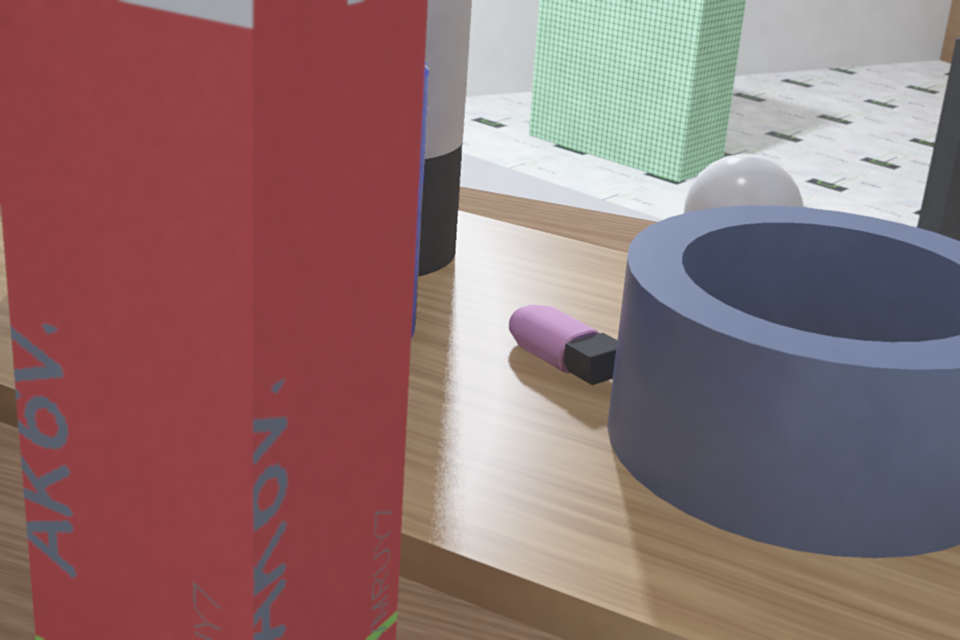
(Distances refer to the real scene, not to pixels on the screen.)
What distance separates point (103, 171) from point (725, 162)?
0.339m

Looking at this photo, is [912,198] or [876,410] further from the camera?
[912,198]

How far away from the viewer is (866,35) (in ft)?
13.418

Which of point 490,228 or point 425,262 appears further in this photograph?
point 490,228

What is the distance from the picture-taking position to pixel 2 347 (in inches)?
15.01

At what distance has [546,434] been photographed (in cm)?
35.6

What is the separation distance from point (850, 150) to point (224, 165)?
3.289m

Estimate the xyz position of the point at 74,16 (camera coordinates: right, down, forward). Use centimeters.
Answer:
(-5.0, -3.8, 17.1)

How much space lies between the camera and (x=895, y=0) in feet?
13.419

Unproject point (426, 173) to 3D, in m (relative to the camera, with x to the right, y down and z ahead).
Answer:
(-0.017, -0.046, 0.434)

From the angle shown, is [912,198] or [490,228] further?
[912,198]

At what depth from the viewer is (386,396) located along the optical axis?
0.685 feet

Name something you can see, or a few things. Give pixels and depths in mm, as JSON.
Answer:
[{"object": "plug", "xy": [564, 342], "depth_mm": 384}]

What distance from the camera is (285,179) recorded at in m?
0.171

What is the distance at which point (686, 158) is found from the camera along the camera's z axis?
9.752 ft

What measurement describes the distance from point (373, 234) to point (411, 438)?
0.532ft

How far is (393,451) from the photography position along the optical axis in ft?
0.707

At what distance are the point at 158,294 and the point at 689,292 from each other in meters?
0.171
